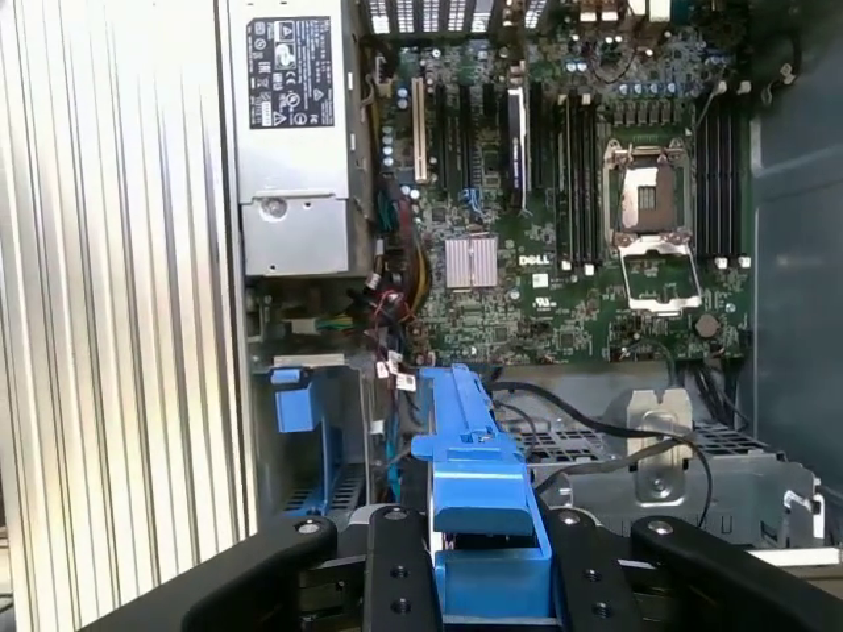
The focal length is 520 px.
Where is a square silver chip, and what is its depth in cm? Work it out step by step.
Location: (469, 256)
Endpoints: (445, 262), (497, 262)
Size in the image = 497 - 445 = 52 px
Actual size ~ 4.5 cm
Distance from the camera = focal length * actual size / size in the image = 520 * 4.5 / 52 = 45.0 cm
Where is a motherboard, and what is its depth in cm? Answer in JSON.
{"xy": [569, 163], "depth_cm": 45.2}
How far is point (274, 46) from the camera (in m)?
0.31
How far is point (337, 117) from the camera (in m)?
0.31
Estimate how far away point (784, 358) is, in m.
0.42
